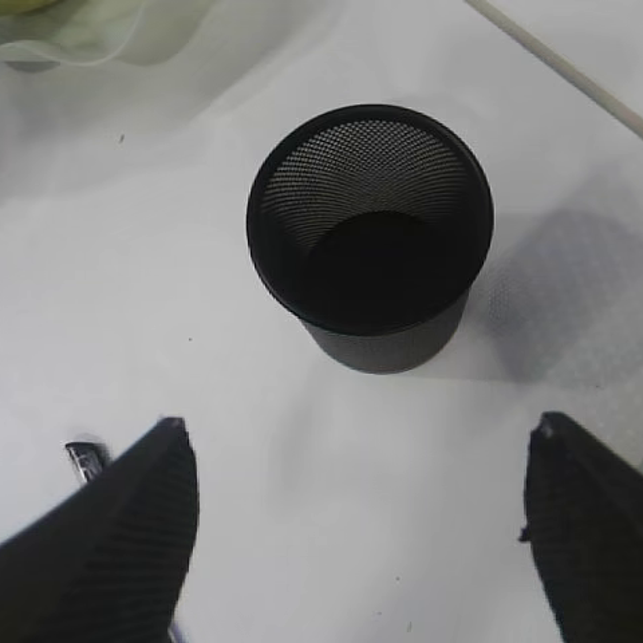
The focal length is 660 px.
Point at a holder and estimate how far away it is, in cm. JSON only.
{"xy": [373, 235], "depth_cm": 32.0}
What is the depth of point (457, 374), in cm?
30.7
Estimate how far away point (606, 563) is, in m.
0.086
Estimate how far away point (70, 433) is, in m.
0.314
